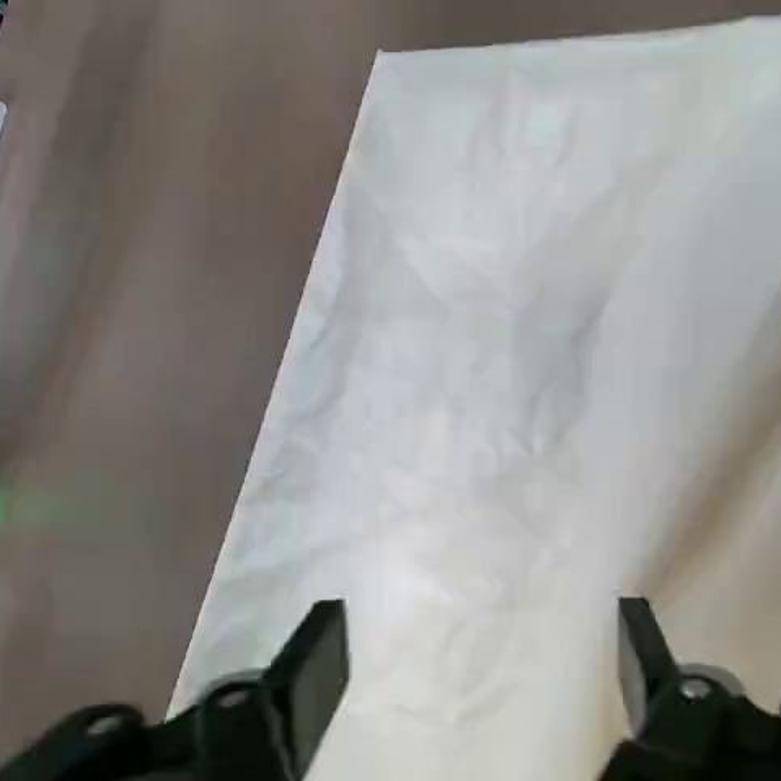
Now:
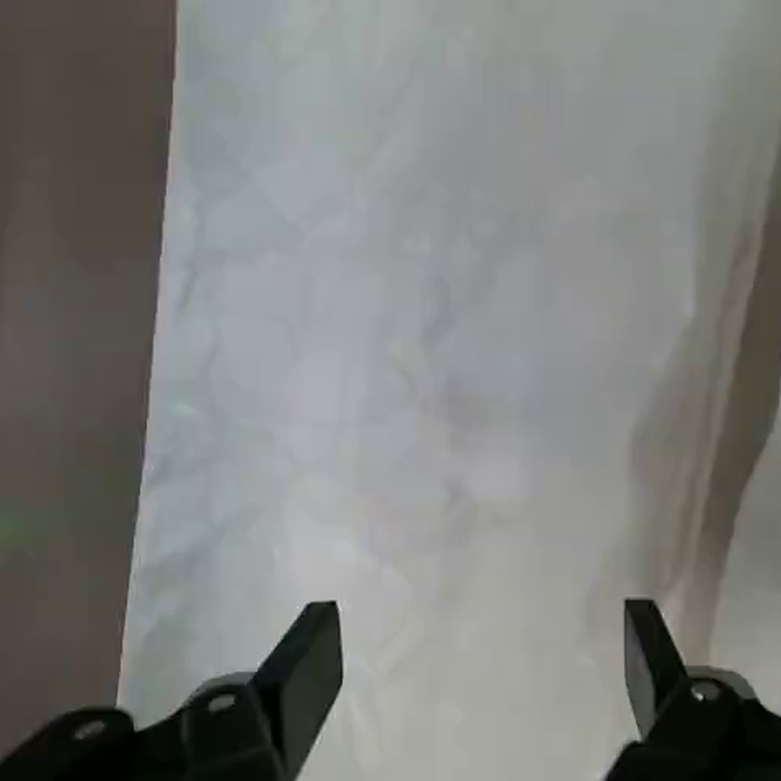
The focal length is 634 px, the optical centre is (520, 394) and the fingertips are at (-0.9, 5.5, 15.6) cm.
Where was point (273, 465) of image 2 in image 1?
[374, 503]
